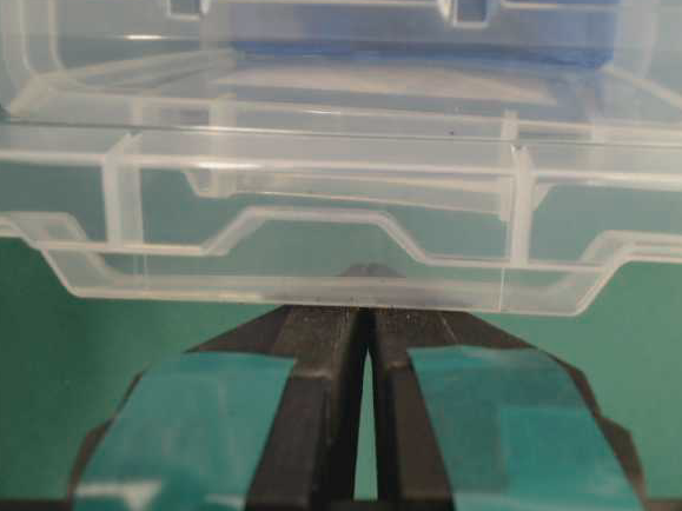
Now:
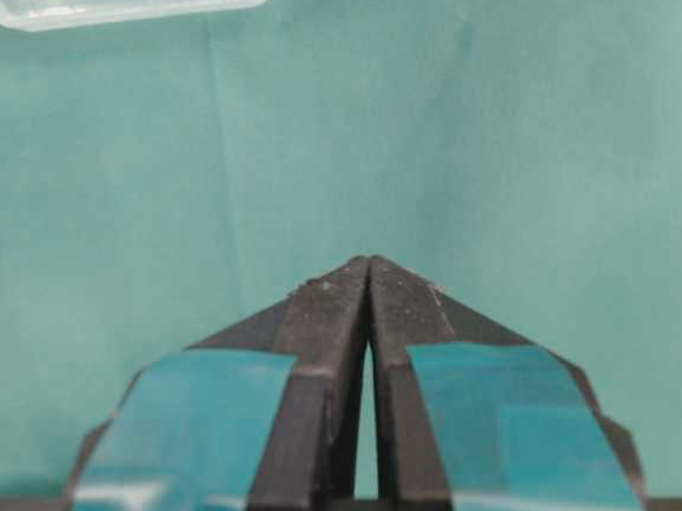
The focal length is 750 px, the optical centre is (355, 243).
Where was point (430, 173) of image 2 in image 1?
out of view
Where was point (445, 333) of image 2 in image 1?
on the gripper
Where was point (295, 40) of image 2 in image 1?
out of view
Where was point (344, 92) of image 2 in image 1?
out of view
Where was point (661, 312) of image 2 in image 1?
out of view
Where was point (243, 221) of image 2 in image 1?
out of view
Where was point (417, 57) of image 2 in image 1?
out of view
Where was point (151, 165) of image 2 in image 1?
out of view
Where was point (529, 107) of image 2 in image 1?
out of view
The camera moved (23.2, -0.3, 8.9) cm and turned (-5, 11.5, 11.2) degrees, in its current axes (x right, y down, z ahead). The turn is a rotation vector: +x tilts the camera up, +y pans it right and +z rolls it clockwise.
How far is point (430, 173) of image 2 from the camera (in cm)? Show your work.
In image 1: out of view, so can't triangulate
Estimated depth ≈ 29.2 cm
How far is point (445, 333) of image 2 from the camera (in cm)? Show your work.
In image 1: it moves with the camera, so can't triangulate
Estimated depth ≈ 10.1 cm
